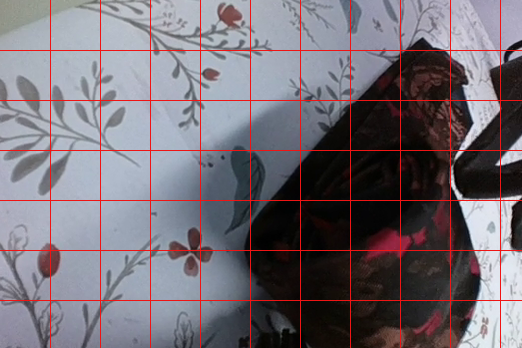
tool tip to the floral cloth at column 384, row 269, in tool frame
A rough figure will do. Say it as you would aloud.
two centimetres right; four centimetres up; one centimetre back
